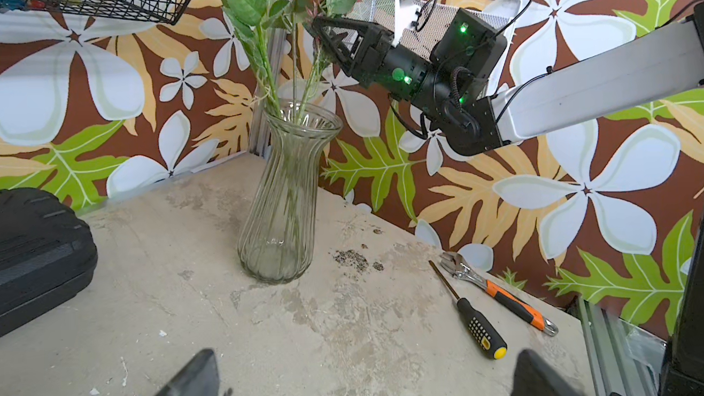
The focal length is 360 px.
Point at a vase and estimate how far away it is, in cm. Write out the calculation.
Pixel: (278, 232)
Opposite edges: (266, 282), (307, 105)
Apparent size = √((307 − 266)² + (282 − 105)²) = 182 px
Actual size ≈ 22.3 cm
Depth = focal length × actual size ÷ apparent size = 360 × 22.3 ÷ 182 = 44.1 cm
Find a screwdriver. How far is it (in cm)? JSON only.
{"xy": [481, 330], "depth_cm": 48.2}
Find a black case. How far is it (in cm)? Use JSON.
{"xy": [3, 246], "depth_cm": 33.1}
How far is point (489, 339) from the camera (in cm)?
47.0
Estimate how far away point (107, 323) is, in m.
0.370
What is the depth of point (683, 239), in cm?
56.9
